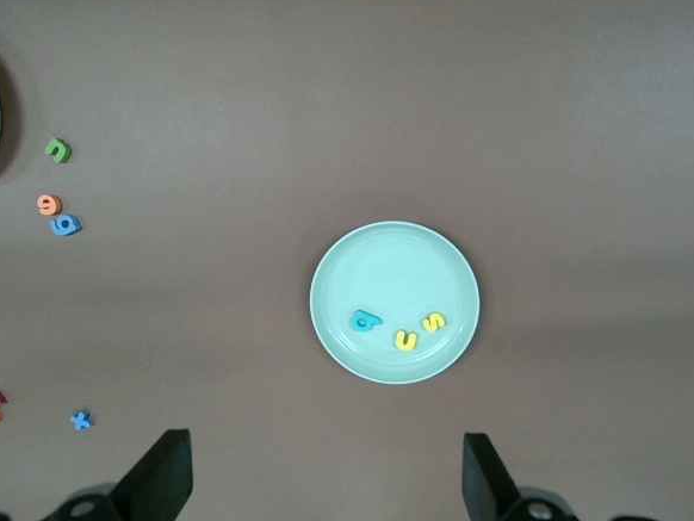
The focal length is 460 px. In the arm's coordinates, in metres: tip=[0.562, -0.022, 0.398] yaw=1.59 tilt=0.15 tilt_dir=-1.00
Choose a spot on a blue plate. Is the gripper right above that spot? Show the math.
Blue plate: at (395, 272)
Where the gripper would land: (391, 261)
Gap right in the image ≈ 0.005 m
Gap up in the image ≈ -0.014 m
Image right, in the arm's axes = (cos(yaw), sin(yaw)) = (cos(1.59), sin(1.59)) = (-0.019, 1.000)
Image up, in the arm's axes = (-sin(yaw), cos(yaw)) = (-1.000, -0.019)
Move = gap right × image right + gap up × image up = 0.005 × (-0.019, 1.000) + (-0.014) × (-1.000, -0.019) = (0.014, 0.005) m
Goal = tip + move = (0.562, -0.022) + (0.014, 0.005) = (0.576, -0.017) m
Length of the move = √(0.014² + 0.005²) = 0.015 m
Lined up (within 0.02 m)? 0.015 < 0.02, so yes
